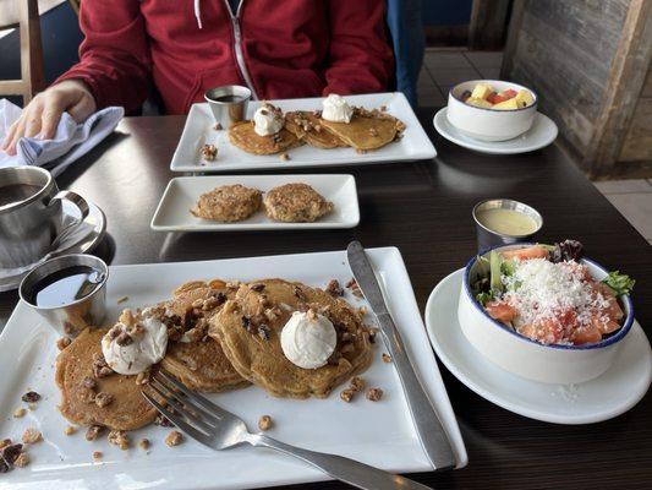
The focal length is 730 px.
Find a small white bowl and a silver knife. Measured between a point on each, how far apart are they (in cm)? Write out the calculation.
Small white bowl: at (533, 350), depth ~ 51.6 cm
Silver knife: at (403, 364), depth ~ 56.7 cm
Gap across the image ~ 8.9 cm
Depth gap = 56.7 - 51.6 = 5.1 cm
Distance = sqrt(gap across the image**2 + depth gap**2) = sqrt(8.9**2 + 5.1**2) = 10.3 cm
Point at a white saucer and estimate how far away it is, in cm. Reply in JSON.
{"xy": [535, 392], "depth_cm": 53.2}
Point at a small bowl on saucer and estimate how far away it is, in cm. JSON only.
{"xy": [487, 115], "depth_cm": 83.6}
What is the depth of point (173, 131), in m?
0.945
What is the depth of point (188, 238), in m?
0.736
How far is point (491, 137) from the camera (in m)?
0.853
